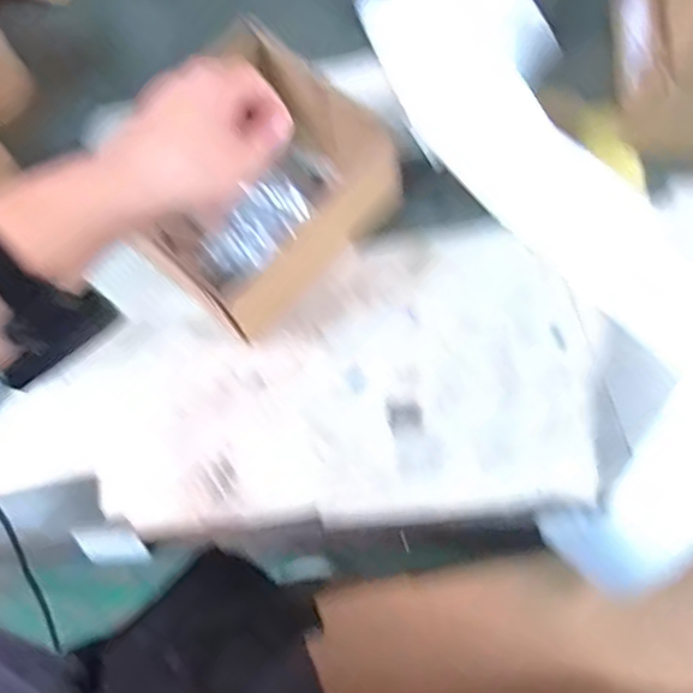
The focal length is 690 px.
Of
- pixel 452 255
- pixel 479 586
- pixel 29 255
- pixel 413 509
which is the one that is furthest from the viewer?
pixel 479 586

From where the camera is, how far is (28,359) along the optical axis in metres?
0.399

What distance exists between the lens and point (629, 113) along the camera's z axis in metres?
0.566

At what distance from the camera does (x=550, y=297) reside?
55.8 cm

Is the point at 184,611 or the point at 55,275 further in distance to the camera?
the point at 184,611

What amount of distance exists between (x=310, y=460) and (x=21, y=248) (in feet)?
0.842

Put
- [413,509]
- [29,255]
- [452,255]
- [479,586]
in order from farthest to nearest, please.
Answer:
[479,586] → [452,255] → [413,509] → [29,255]

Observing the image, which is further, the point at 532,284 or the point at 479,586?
the point at 479,586

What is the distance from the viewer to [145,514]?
0.516 m

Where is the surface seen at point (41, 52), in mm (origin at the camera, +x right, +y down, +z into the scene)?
(-288, -277, 718)

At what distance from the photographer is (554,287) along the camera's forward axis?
56.2cm

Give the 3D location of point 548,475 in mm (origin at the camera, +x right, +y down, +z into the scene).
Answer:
(156, 99, 511)

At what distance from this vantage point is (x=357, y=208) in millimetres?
548

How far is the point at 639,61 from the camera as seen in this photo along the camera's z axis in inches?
21.72

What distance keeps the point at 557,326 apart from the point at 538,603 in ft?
0.938

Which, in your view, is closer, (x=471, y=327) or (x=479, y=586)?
(x=471, y=327)

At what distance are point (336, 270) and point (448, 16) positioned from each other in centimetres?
26.2

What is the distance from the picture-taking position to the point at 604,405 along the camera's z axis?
519 mm

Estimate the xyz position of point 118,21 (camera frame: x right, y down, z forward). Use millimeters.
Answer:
(-216, -310, 720)

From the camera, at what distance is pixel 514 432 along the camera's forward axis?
529 mm

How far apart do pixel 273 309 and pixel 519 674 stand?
41.8 centimetres

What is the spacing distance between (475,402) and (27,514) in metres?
0.352

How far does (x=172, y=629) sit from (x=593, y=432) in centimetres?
34.3
